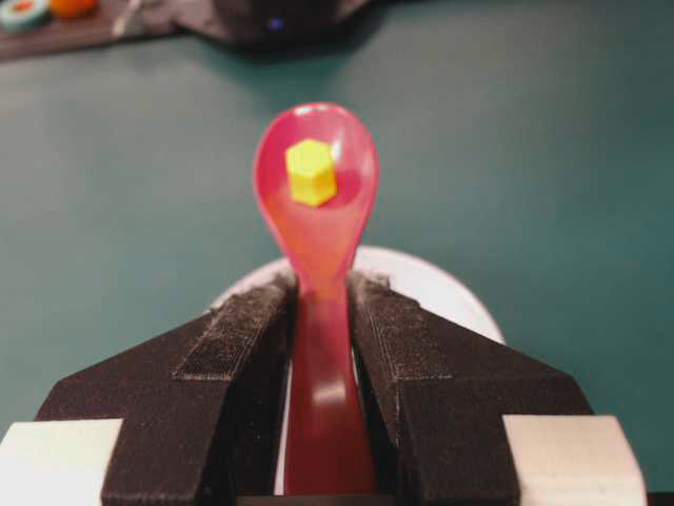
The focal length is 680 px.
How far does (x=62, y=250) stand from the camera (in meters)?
0.468

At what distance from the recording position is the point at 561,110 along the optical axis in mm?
517

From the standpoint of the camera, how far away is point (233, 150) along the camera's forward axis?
522mm

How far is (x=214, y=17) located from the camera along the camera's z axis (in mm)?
612

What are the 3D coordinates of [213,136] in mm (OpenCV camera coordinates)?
(-93, -99, 536)

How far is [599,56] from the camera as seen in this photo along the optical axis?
1.831 ft

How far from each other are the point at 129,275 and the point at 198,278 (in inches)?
1.86

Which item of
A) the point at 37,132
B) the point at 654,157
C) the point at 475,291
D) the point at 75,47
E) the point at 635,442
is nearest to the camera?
the point at 635,442

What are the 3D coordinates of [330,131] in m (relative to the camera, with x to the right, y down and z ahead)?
(-0.001, -0.038, 0.196)

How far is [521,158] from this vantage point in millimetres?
486

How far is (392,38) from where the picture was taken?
605 millimetres

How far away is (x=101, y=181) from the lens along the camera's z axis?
1.680ft

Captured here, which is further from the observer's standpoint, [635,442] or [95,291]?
[95,291]

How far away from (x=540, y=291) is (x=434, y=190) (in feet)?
0.354

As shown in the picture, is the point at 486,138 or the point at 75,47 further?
the point at 75,47

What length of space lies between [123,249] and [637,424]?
33.1 cm

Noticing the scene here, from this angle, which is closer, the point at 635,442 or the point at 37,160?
the point at 635,442

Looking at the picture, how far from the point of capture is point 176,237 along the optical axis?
0.466 metres

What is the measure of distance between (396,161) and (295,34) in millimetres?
170

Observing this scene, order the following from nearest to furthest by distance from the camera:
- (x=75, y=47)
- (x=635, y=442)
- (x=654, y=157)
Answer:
(x=635, y=442) → (x=654, y=157) → (x=75, y=47)

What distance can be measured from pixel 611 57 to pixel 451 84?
0.436 ft

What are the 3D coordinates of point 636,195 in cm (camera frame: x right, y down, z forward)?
(20.1, -4.4, 45.2)

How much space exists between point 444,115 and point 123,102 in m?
0.269
